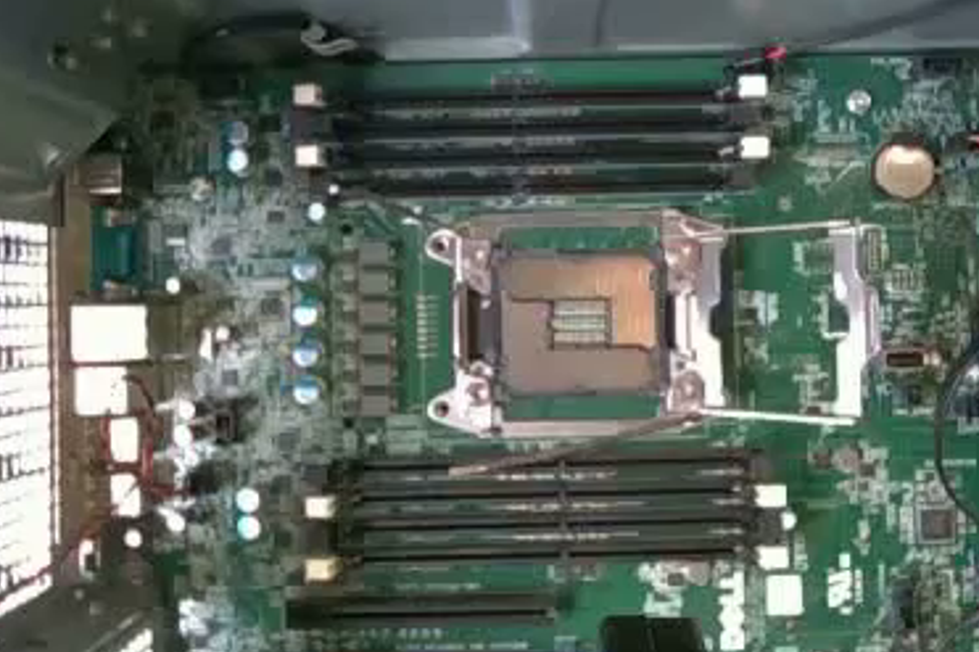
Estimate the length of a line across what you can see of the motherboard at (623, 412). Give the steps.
True span ≈ 27.3 cm
Opposite edges: (125, 456), (935, 385)
Apparent span = √((935 - 125)² + (456 - 385)²) = 813 px
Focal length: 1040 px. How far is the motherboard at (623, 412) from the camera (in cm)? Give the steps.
Distance = focal length · true span / apparent span = 1040 · 27.3 / 813 = 34.9 cm
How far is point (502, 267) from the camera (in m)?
0.357
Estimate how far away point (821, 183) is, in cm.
36.0
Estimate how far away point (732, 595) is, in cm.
35.5
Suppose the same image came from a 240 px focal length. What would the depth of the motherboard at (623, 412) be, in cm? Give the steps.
Distance = focal length · true span / apparent span = 240 · 27.3 / 813 = 8.1 cm
